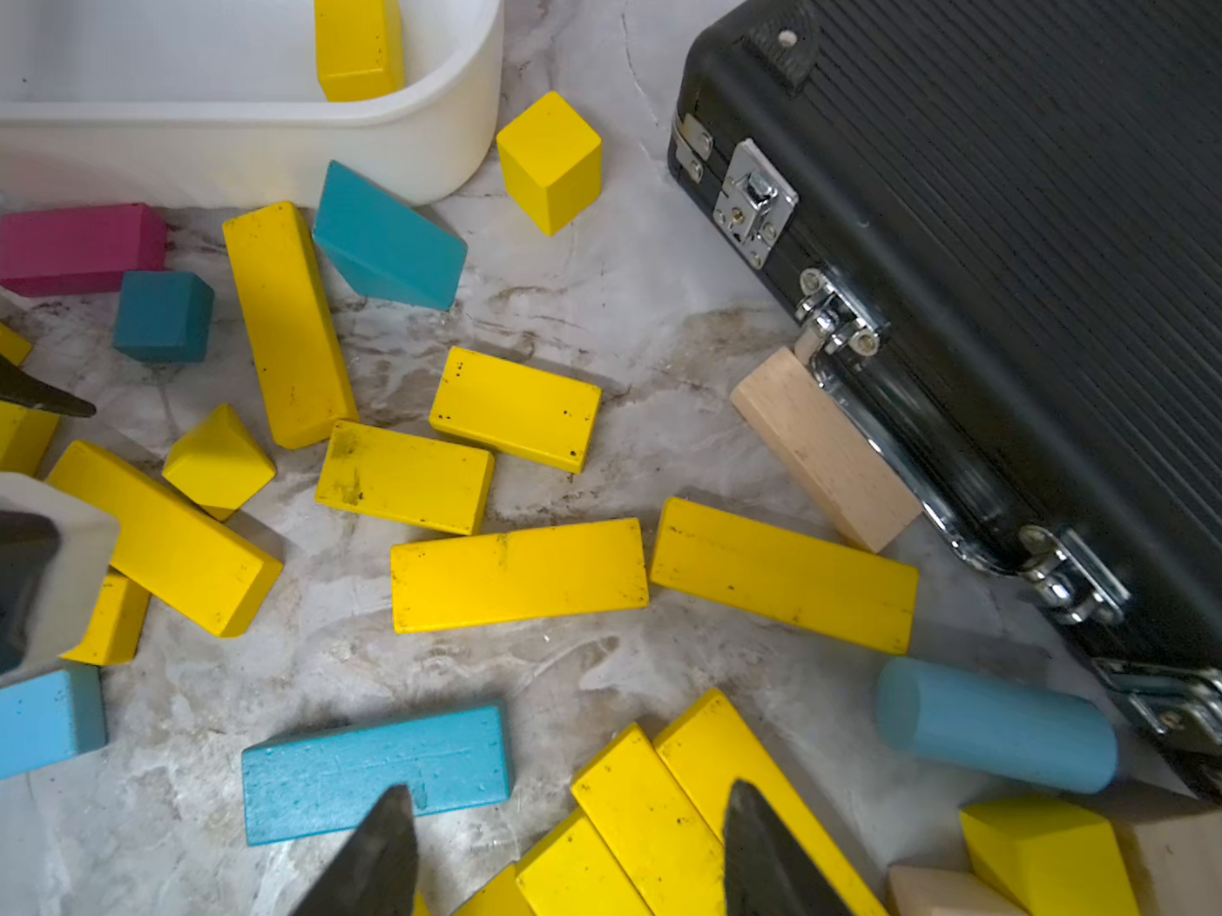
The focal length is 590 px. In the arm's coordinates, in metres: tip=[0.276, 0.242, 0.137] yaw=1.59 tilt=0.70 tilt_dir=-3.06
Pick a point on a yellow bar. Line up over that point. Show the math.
Yellow bar: at (563, 570)
Going straight down, the gripper lands at: (589, 716)
Gap right in the picture ≈ -0.009 m
Gap up in the picture ≈ 0.047 m
Picture right, in the arm's axes = (cos(yaw), sin(yaw)) = (cos(1.59), sin(1.59)) = (-0.019, 1.000)
Picture up, in the arm's axes = (-sin(yaw), cos(yaw)) = (-1.000, -0.019)
Move = gap right · picture right + gap up · picture up = -0.009 · (-0.019, 1.000) + 0.047 · (-1.000, -0.019) = (-0.047, -0.010) m
New position = tip + move = (0.276, 0.242) + (-0.047, -0.010) = (0.229, 0.232) m
Length of the move = √((-0.047)² + (-0.010)²) = 0.048 m
Already lined up (within 0.02 m)? 0.048 ≥ 0.02, so no
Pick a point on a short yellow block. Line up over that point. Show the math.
Short yellow block: at (819, 585)
Going straight down, the gripper lands at: (589, 716)
Gap right in the picture ≈ 0.081 m
Gap up in the picture ≈ 0.043 m
Picture right, in the arm's axes = (cos(yaw), sin(yaw)) = (cos(1.59), sin(1.59)) = (-0.019, 1.000)
Picture up, in the arm's axes = (-sin(yaw), cos(yaw)) = (-1.000, -0.019)
Move = gap right · picture right + gap up · picture up = 0.081 · (-0.019, 1.000) + 0.043 · (-1.000, -0.019) = (-0.045, 0.080) m
New position = tip + move = (0.276, 0.242) + (-0.045, 0.080) = (0.231, 0.322) m
Length of the move = √((-0.045)² + 0.080²) = 0.092 m
Already lined up (within 0.02 m)? 0.092 ≥ 0.02, so no
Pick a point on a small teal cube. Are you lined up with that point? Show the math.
Small teal cube: at (162, 324)
Going straight down, the gripper lands at: (589, 716)
Gap right in the picture ≈ -0.167 m
Gap up in the picture ≈ 0.135 m
Picture right, in the arm's axes = (cos(yaw), sin(yaw)) = (cos(1.59), sin(1.59)) = (-0.019, 1.000)
Picture up, in the arm's axes = (-sin(yaw), cos(yaw)) = (-1.000, -0.019)
Move = gap right · picture right + gap up · picture up = -0.167 · (-0.019, 1.000) + 0.135 · (-1.000, -0.019) = (-0.132, -0.170) m
New position = tip + move = (0.276, 0.242) + (-0.132, -0.170) = (0.144, 0.072) m
Length of the move = √((-0.132)² + (-0.170)²) = 0.215 m
Lined up (within 0.02 m)? 0.215 ≥ 0.02, so no
